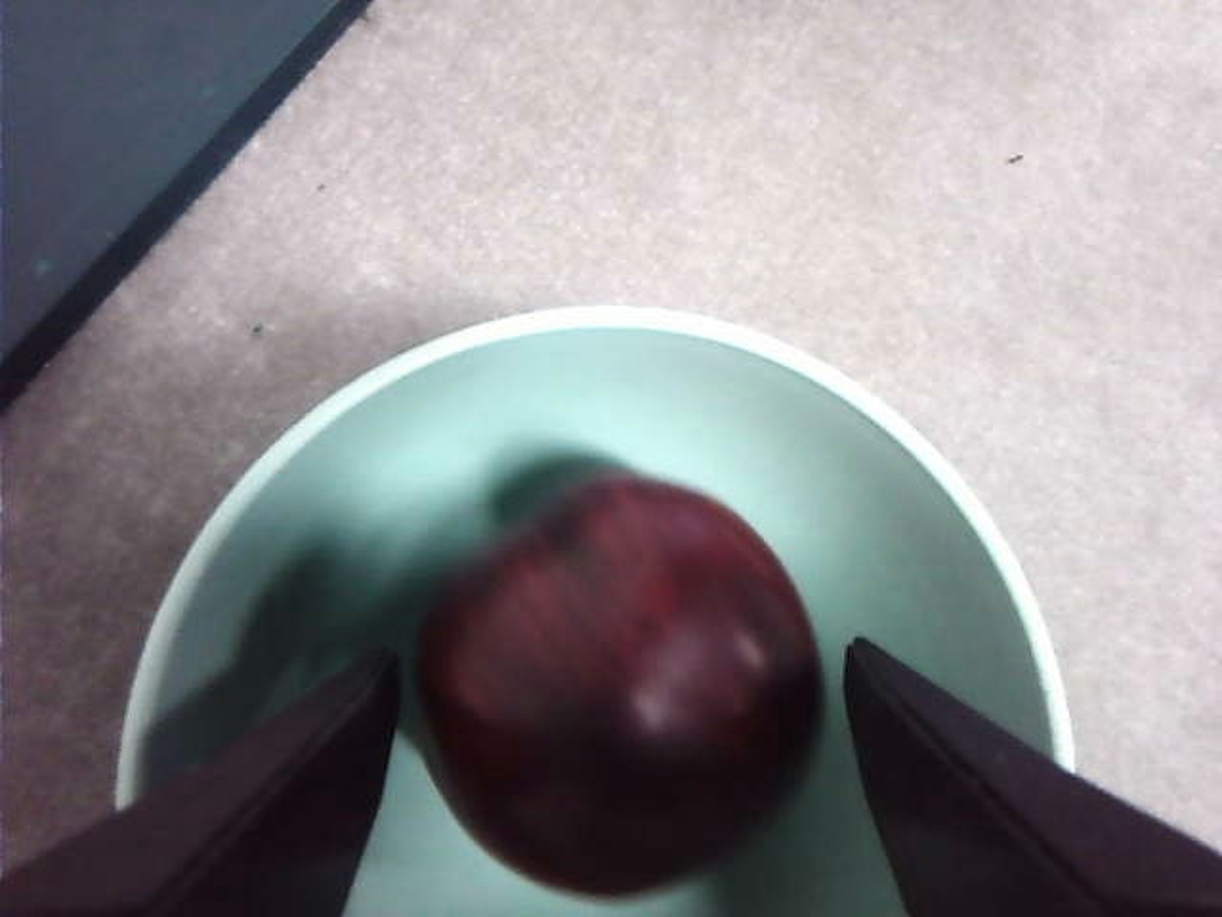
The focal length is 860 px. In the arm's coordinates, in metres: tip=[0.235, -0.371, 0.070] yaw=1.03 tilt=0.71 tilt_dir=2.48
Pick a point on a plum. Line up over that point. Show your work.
Plum: pixel (621, 677)
Spot straight below the gripper: (632, 668)
Gap right in the picture ≈ -0.003 m
Gap up in the picture ≈ -0.003 m
Picture right, in the arm's axes = (cos(yaw), sin(yaw)) = (cos(1.03), sin(1.03)) = (0.515, 0.857)
Picture up, in the arm's axes = (-sin(yaw), cos(yaw)) = (-0.857, 0.515)
Move = gap right * picture right + gap up * picture up = -0.003 * (0.515, 0.857) + (-0.003) * (-0.857, 0.515) = (0.001, -0.004) m
New position = tip + move = (0.235, -0.371) + (0.001, -0.004) = (0.236, -0.375) m
Distance to move = sqrt(0.001^2 + (-0.004)^2) = 0.004 m
Lined up before moving (within 0.02 m)? 0.004 < 0.02, so yes
